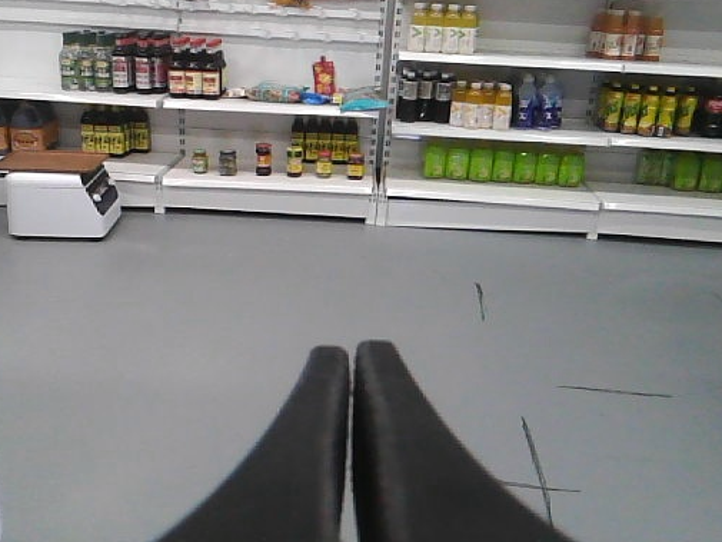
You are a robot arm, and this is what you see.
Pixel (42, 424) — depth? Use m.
1.7
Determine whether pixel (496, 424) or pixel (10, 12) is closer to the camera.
pixel (496, 424)
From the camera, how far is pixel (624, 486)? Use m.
1.6
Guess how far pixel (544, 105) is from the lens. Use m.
2.9
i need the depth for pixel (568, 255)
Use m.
2.8
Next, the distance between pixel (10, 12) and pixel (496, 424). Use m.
2.8
